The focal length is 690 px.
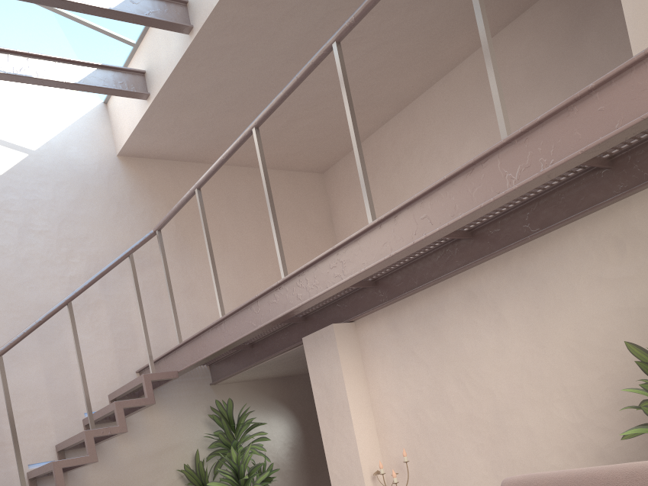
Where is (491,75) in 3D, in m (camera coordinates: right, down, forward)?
(0.66, -0.63, 2.95)

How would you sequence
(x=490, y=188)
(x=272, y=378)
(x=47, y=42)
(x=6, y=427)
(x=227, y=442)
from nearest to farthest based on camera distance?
(x=490, y=188), (x=6, y=427), (x=227, y=442), (x=47, y=42), (x=272, y=378)

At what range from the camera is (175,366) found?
5542 millimetres

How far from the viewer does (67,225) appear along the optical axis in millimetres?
6368

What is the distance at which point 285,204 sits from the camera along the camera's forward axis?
7799 mm

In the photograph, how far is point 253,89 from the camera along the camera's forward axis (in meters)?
6.30

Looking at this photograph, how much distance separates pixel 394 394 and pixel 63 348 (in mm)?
3077

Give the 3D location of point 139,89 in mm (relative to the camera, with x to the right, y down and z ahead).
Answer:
(-1498, -1193, 6183)

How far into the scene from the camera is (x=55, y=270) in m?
6.15

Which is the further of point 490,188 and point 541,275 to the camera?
point 541,275

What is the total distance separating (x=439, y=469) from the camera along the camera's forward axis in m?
4.07

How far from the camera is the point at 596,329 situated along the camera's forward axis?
327 cm

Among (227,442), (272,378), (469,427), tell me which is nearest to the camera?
(469,427)

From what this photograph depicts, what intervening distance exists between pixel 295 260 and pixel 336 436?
3204 mm

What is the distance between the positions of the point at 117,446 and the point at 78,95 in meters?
3.22

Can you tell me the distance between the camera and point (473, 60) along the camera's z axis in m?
6.46

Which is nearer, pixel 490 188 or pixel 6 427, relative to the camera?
pixel 490 188

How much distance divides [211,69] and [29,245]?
82.8 inches

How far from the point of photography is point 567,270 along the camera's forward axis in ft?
11.2

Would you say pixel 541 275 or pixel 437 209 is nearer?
pixel 437 209

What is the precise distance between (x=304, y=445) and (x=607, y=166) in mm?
4558

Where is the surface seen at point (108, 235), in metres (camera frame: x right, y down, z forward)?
(-1.95, -0.05, 6.54)

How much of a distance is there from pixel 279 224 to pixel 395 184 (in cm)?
131
